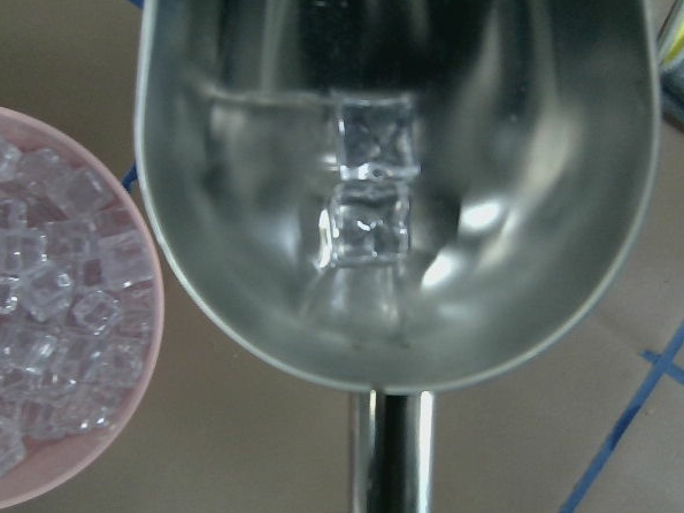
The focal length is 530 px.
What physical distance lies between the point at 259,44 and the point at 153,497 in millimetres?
333

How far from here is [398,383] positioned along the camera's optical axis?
0.110m

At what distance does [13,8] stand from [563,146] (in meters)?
0.364

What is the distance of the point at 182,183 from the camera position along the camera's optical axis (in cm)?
12.0

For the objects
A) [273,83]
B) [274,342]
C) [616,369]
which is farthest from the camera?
[616,369]

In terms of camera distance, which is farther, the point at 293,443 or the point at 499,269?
the point at 293,443

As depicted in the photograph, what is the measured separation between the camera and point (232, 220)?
123 millimetres

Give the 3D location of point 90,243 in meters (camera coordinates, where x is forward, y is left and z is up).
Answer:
(0.296, 0.141, 0.007)

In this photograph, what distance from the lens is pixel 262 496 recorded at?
368 mm

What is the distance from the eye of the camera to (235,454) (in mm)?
365

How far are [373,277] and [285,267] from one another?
0.066 feet

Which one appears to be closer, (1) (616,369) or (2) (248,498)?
(2) (248,498)

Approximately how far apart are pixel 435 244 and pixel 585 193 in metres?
0.036

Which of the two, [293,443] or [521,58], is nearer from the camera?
[521,58]

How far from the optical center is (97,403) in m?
0.295

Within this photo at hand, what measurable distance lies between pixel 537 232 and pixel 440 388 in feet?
0.140

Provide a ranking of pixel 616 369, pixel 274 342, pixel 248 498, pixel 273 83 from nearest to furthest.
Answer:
pixel 274 342 → pixel 273 83 → pixel 248 498 → pixel 616 369

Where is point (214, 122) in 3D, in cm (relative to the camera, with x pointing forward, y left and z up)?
(12.7, 3.1, 3.2)

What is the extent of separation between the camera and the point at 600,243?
0.386ft

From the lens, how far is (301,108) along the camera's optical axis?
13.2 centimetres

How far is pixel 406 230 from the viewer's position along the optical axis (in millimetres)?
125

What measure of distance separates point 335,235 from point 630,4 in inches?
3.16

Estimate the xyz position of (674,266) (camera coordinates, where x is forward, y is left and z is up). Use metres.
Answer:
(0.400, -0.248, -0.007)
